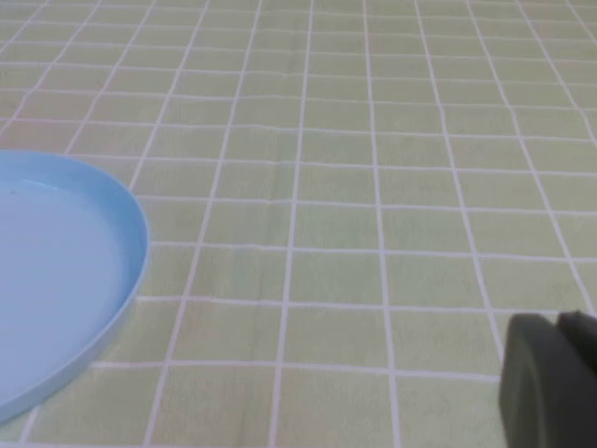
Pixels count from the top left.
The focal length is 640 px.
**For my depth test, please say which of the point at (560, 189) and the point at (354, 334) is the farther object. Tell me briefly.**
The point at (560, 189).

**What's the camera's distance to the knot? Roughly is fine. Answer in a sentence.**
This image doesn't seem to have a knot in it.

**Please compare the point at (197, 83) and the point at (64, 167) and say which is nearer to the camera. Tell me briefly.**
The point at (64, 167), I think.

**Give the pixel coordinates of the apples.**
I don't see any apples in this image.

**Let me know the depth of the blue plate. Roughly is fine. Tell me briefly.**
Depth: 332 mm.

